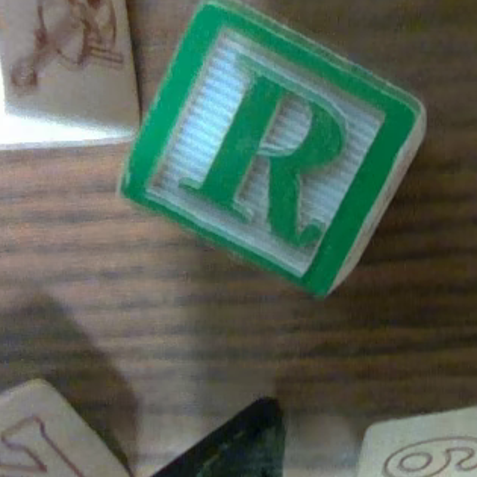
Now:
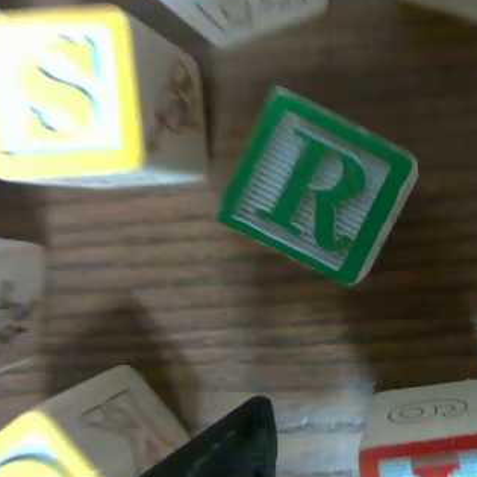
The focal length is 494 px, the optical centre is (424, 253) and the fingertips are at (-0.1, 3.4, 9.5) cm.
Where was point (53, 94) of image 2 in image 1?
out of view
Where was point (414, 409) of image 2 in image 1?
[419, 455]
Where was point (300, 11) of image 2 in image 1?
out of view
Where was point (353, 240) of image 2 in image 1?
[328, 227]
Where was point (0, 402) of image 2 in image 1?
out of view
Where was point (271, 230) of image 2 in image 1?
[206, 212]
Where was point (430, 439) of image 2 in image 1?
out of view
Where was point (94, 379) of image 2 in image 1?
out of view
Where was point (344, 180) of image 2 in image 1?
[314, 137]
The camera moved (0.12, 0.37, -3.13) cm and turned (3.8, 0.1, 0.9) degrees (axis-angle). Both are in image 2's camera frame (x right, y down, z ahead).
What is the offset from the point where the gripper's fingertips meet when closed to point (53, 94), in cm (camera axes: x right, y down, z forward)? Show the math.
Match in image 1: out of view, so can't triangulate
Depth ≈ 9.1 cm
Right of the camera = (x − centre x) × depth ÷ focal length = (53 − 424) × 9.1 ÷ 494 = -6.8 cm
Down from the camera = (y − centre y) × depth ÷ focal length = (94 − 253) × 9.1 ÷ 494 = -2.9 cm
From the fingertips = (right, down, depth) − fingertips = (-6.8, -2.9, 9.1) − (-0.1, 3.4, 9.5) = (-6.7, -6.3, -0.4) cm
Between the fingers? no
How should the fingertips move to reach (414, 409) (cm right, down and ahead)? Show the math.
Match in image 1: (419, 455)
Lens distortion: small
With the camera's turn undone = (419, 455) rotated by (-3.8, -0.1, -0.9) degrees = (422, 494)
Parallax in y = 494 − 409 = 85 px
Pixels from centre = 494 − 253 = 241 px
Depth = (focal length × move down − pixels from centre × move ahead) ÷ parallax = (494 × 0.37 − 241 × (-3.13)) ÷ 85 = (182.78 − (-754.33)) ÷ 85 = 937.11 ÷ 85 = 11.0 cm
Right of the camera = (x − centre x) × depth ÷ focal length = (414 − 424) × 11.0 ÷ 494 = -0.2 cm
Down from the camera = (y − centre y) × depth ÷ focal length = (409 − 253) × 11.0 ÷ 494 = 3.5 cm
From the fingertips = (right, down, depth) − fingertips = (-0.2, 3.5, 11.0) − (-0.1, 3.4, 9.5) = (-0.1, 0.1, 1.5) cm
Between the fingers? maybe
